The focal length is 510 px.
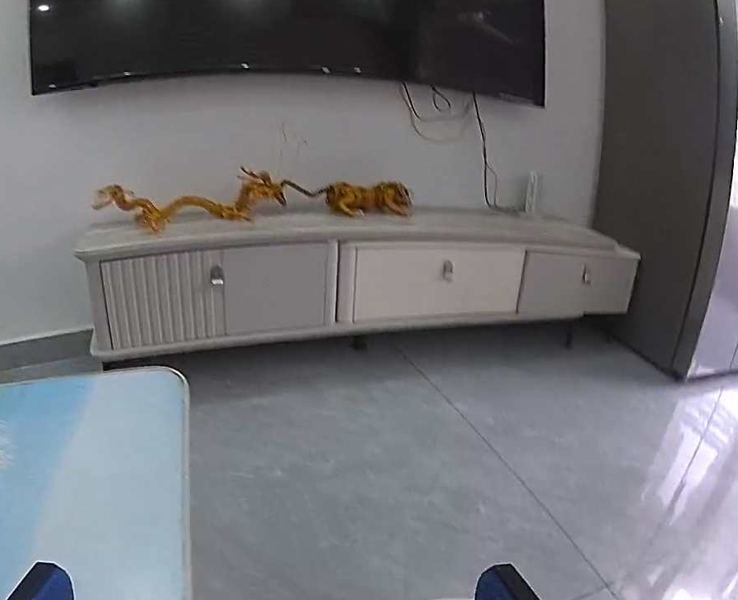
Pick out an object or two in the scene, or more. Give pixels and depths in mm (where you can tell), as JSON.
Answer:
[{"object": "TV cabinet", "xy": [357, 282], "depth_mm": 1354}, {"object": "grey fridge", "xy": [696, 141]}]

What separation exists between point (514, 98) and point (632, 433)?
1109mm

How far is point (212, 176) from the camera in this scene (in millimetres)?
1385

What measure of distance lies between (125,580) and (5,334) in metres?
1.45

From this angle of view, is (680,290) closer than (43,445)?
No

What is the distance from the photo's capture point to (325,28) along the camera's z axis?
1311 mm

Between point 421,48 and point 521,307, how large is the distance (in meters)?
0.86

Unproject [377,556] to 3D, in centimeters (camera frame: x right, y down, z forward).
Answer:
(2.5, 43.5, 79.6)

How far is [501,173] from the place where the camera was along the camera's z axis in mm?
1761

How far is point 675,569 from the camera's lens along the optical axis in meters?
0.81

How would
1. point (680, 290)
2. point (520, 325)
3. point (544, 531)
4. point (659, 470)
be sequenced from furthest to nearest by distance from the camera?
point (520, 325) > point (680, 290) > point (659, 470) > point (544, 531)

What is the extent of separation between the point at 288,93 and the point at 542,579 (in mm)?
1356

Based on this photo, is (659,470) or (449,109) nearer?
(659,470)

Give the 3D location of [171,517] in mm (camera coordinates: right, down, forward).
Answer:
(-111, 122, 254)

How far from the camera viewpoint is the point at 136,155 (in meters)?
1.28

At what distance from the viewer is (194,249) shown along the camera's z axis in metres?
1.14

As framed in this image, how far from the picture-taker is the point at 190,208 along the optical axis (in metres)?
1.34

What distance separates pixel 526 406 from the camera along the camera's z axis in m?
1.35
